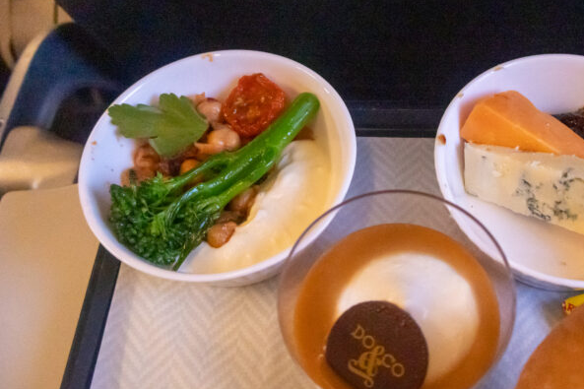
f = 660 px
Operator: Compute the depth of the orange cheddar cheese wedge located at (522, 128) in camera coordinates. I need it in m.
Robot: Estimated at 0.262 metres.
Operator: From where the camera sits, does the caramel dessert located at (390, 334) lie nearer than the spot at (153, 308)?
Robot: Yes
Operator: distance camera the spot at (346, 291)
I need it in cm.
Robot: It's 23.0 centimetres away.
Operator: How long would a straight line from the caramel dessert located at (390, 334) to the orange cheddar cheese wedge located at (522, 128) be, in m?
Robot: approx 0.098 metres
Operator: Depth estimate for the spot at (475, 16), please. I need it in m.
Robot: The spot at (475, 16) sits about 0.318 metres away.
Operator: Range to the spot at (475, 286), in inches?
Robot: 9.1 inches from the camera.
